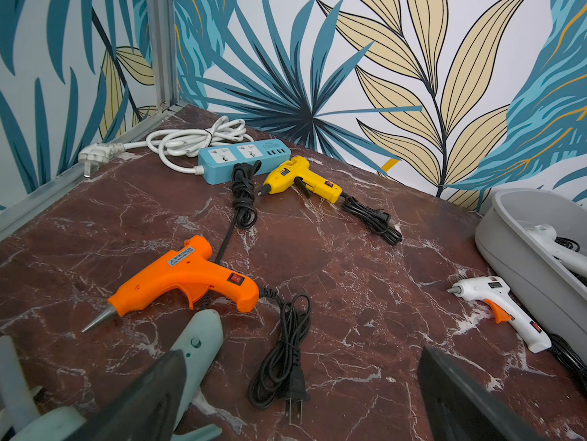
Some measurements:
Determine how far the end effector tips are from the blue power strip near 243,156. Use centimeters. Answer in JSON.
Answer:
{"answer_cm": 35.3}
